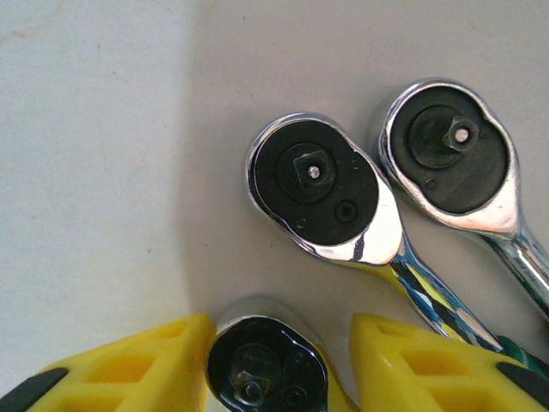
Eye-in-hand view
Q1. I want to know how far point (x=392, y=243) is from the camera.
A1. around 7.5 cm

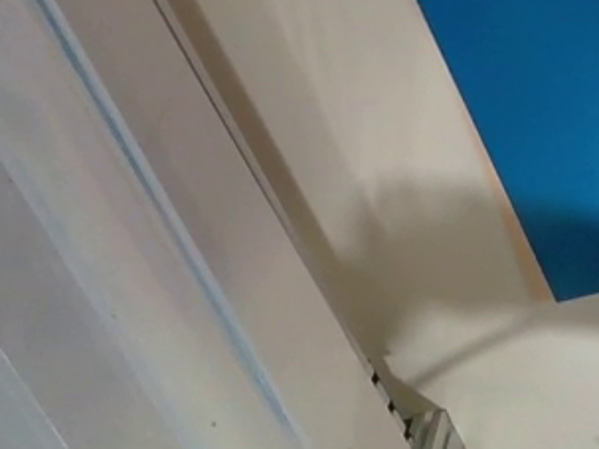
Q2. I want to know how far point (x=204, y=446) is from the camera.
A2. around 41.0 cm

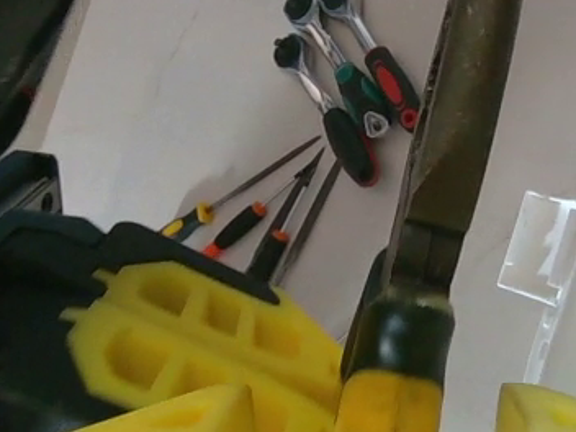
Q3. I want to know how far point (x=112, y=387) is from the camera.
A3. around 11.0 cm

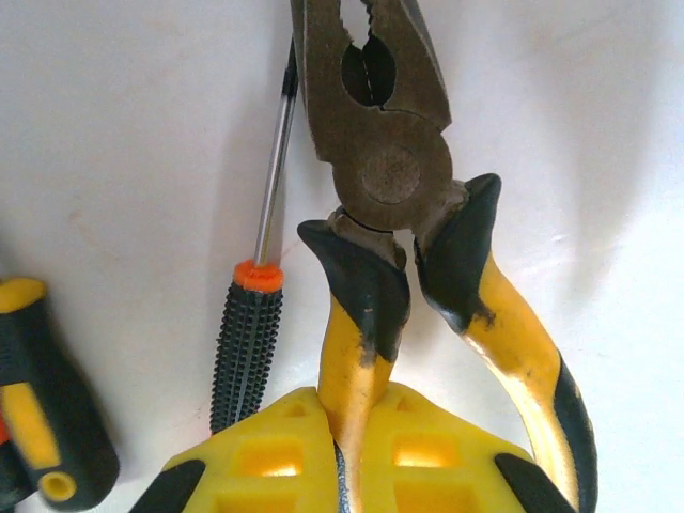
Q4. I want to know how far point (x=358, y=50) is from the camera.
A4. around 6.7 cm

